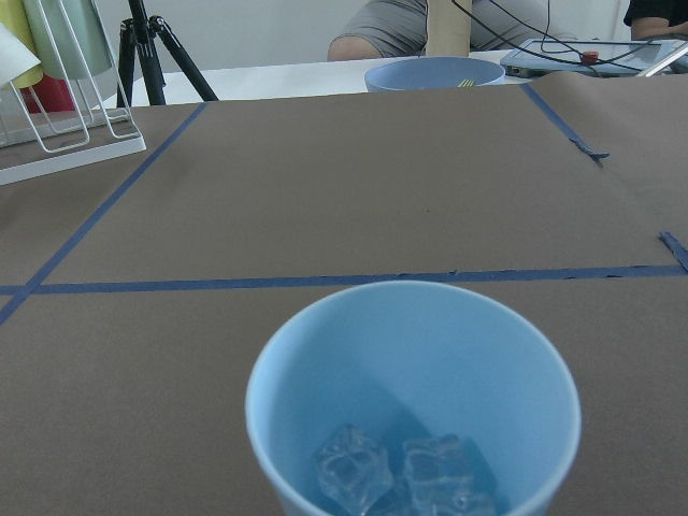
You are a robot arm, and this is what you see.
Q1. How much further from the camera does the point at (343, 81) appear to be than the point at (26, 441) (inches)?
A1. 34 in.

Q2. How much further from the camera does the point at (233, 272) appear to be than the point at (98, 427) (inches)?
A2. 4 in.

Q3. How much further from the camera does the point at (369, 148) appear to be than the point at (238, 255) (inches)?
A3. 5 in.

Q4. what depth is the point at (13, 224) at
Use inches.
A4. 16 in.

